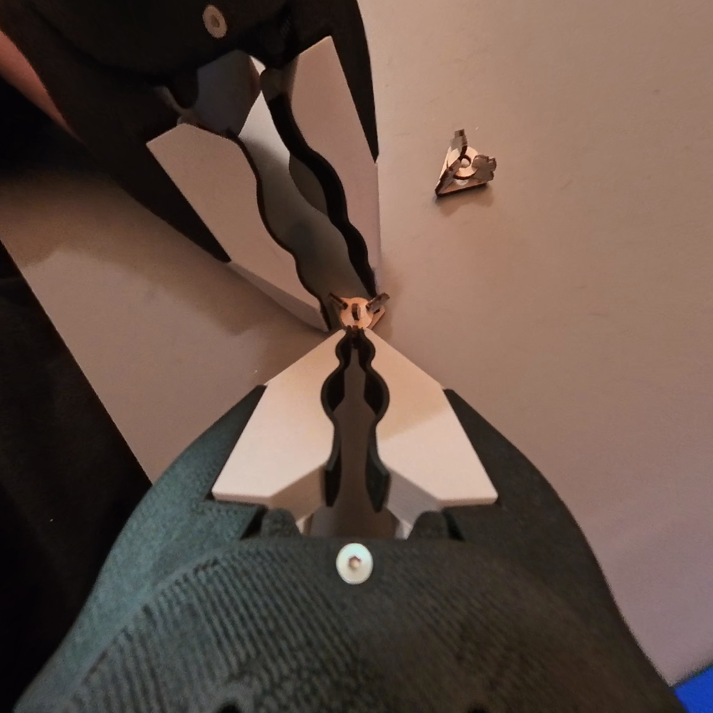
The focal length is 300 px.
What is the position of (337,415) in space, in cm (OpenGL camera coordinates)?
(-1.1, -3.3, -16.9)

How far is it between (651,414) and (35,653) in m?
0.361

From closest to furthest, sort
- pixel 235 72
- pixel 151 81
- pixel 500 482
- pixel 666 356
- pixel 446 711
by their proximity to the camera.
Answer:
pixel 446 711 → pixel 500 482 → pixel 151 81 → pixel 235 72 → pixel 666 356

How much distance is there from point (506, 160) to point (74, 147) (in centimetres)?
26.6

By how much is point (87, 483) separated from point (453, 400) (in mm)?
224

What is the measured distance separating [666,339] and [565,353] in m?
0.053

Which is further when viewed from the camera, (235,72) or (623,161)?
(623,161)

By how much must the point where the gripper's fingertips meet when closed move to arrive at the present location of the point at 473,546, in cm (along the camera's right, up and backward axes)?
(2.0, -4.8, 10.1)

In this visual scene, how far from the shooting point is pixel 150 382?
7.00 inches

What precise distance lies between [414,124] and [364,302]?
114 mm

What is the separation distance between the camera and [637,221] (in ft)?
0.541

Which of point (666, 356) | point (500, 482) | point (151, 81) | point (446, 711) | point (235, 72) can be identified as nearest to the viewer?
point (446, 711)

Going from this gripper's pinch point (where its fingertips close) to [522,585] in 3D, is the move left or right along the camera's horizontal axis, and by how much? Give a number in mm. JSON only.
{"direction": "right", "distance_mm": 26}

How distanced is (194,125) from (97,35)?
25 millimetres

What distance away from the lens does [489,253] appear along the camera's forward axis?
6.68 inches

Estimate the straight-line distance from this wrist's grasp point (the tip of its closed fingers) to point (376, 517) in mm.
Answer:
105

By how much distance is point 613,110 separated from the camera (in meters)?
0.169

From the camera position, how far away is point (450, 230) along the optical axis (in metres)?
0.172

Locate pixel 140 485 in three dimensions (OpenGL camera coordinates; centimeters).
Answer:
(-14.3, -8.6, -19.8)

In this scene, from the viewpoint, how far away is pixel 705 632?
150 mm

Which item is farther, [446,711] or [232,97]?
[232,97]

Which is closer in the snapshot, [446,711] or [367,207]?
[446,711]

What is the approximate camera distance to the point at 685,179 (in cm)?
16.4

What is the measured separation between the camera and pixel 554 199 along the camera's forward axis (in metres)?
0.169

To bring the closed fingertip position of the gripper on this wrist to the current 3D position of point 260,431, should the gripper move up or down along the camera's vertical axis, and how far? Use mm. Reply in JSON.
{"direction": "down", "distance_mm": 34}

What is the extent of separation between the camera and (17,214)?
189 millimetres

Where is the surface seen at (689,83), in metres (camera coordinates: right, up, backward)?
(0.186, 0.152, -0.167)
